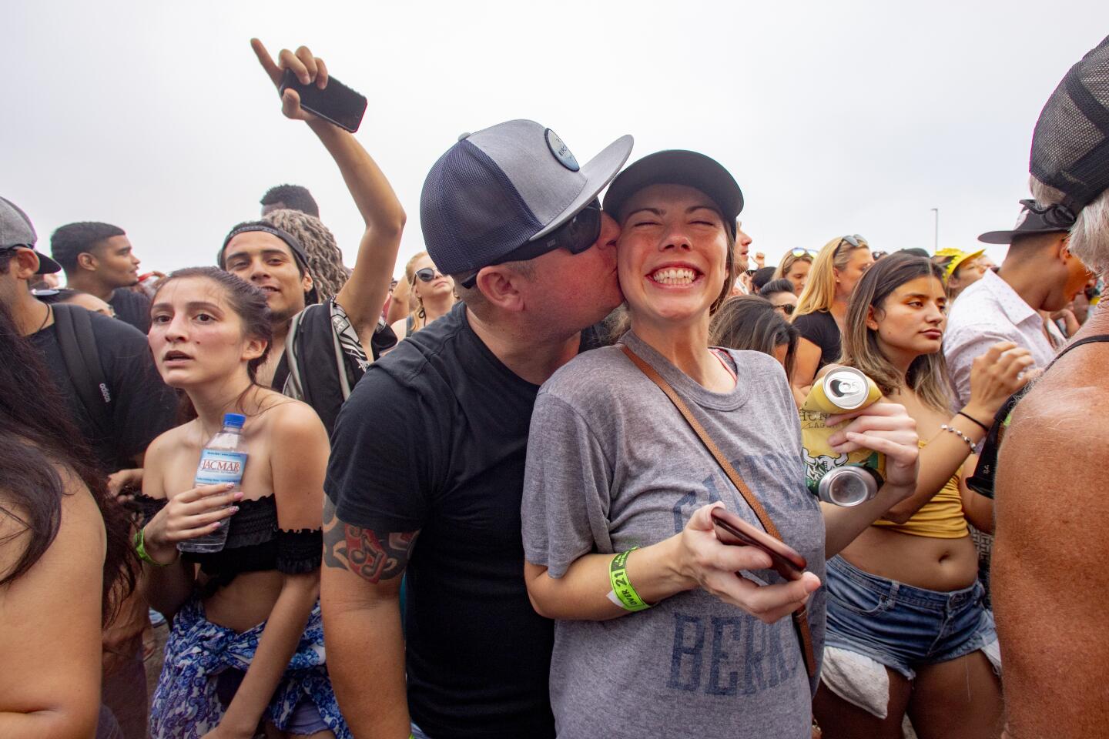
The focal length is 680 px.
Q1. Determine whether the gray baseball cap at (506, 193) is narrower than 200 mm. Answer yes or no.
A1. yes

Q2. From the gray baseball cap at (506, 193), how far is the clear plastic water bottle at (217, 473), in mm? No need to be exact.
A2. roughly 638 mm

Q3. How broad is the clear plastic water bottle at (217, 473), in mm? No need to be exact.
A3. roughly 71 mm

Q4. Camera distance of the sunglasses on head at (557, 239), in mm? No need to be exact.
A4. roughly 829 mm

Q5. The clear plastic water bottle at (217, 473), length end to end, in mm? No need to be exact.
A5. roughly 220 mm

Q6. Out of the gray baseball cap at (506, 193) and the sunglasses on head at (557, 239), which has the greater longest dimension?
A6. the gray baseball cap

